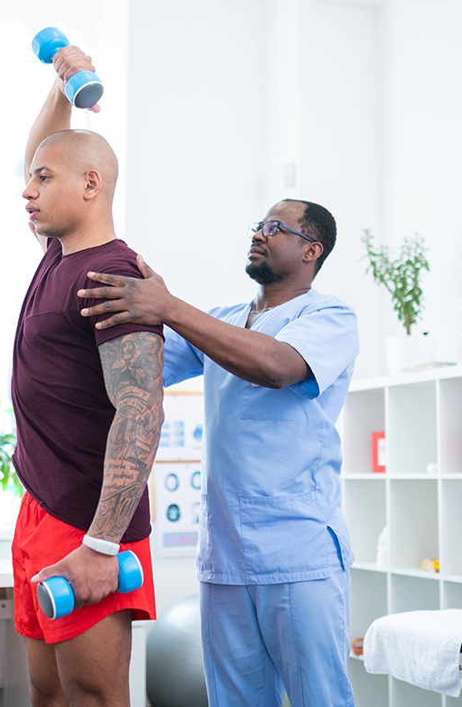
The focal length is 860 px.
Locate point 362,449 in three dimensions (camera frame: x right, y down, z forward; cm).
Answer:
(49, 36, 320)

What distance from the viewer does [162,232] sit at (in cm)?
369

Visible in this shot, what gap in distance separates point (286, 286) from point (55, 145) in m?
0.67

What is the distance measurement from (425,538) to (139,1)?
8.45ft

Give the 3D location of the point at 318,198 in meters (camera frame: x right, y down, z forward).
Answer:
(0.37, -0.66, 3.63)

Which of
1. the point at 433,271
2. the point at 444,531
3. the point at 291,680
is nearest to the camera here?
the point at 291,680

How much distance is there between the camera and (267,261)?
6.13 feet

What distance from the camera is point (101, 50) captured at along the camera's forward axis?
11.7ft

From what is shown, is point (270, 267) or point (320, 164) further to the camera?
point (320, 164)

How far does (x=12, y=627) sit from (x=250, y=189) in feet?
6.91

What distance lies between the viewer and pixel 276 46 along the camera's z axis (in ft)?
12.6

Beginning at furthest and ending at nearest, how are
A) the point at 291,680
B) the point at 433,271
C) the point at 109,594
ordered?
1. the point at 433,271
2. the point at 291,680
3. the point at 109,594

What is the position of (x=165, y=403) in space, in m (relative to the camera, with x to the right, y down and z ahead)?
(-0.27, 0.21, 3.53)

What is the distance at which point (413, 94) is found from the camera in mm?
3537

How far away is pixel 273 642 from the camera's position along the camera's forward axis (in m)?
1.63

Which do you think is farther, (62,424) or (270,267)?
(270,267)

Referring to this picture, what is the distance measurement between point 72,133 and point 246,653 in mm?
1020

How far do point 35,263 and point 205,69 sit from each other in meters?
1.21

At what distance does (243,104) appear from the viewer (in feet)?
12.8

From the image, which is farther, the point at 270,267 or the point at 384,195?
the point at 384,195

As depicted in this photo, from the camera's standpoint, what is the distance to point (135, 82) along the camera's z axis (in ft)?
12.2

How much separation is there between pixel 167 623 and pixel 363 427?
1002 mm

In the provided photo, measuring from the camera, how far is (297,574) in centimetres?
161
